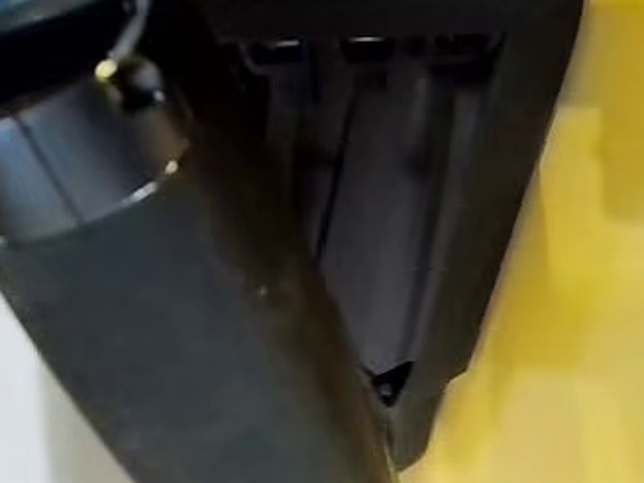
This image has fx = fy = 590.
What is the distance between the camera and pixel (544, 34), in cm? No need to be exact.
10 centimeters.
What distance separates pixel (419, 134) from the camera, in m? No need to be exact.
0.11 meters.
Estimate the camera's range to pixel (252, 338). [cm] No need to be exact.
7 centimeters.
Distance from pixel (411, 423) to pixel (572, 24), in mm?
95 millimeters.
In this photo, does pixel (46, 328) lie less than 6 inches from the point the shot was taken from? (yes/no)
Yes.
